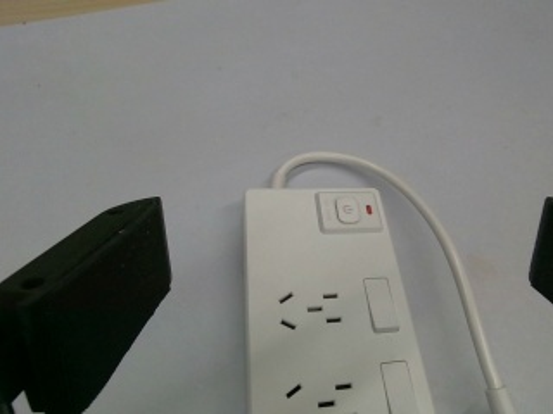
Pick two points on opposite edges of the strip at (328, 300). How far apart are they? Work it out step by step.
True span ≈ 8.4 cm
Edge pixels: (246, 303), (405, 299)
Apparent span = √((405 - 246)² + (303 - 299)²) = 159 px
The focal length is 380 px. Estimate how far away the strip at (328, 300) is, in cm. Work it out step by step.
Depth = focal length · true span / apparent span = 380 · 8.4 / 159 = 20.1 cm
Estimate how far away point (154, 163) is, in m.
0.253
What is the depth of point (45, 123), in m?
0.254
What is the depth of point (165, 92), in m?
0.290
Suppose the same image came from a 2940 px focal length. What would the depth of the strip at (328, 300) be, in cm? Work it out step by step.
Depth = focal length · true span / apparent span = 2940 · 8.4 / 159 = 155.3 cm
